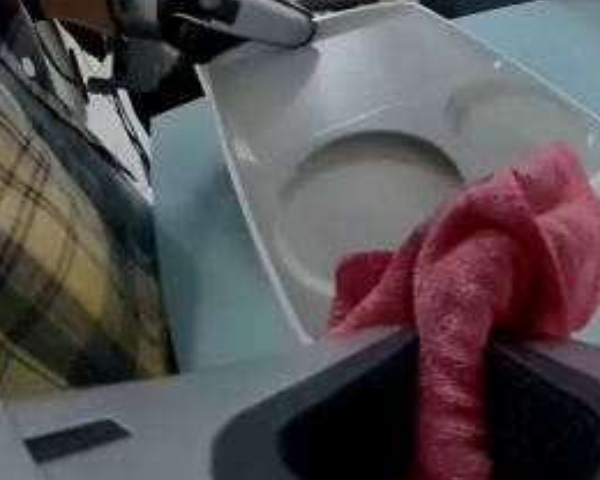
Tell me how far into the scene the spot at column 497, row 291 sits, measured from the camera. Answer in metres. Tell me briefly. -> Maybe 0.088 m.
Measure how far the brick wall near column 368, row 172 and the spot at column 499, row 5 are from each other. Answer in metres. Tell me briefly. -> I'd need a view that shows the brick wall, and this one doesn't.
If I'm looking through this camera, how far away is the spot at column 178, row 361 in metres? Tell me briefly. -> The spot at column 178, row 361 sits about 0.243 m away.
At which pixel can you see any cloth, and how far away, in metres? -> column 492, row 268, 0.088 m
